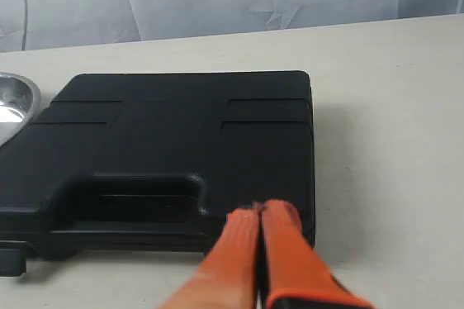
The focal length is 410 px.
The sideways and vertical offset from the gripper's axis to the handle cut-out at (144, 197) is 9.4 centimeters left and 9.9 centimeters down.
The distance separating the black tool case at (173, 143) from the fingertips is 23.4 centimeters.
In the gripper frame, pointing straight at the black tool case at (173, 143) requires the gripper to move down.
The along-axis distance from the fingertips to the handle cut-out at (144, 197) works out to 19.0 centimeters.
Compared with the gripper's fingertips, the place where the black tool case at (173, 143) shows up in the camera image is higher.
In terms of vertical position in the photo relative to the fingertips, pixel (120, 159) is further up.
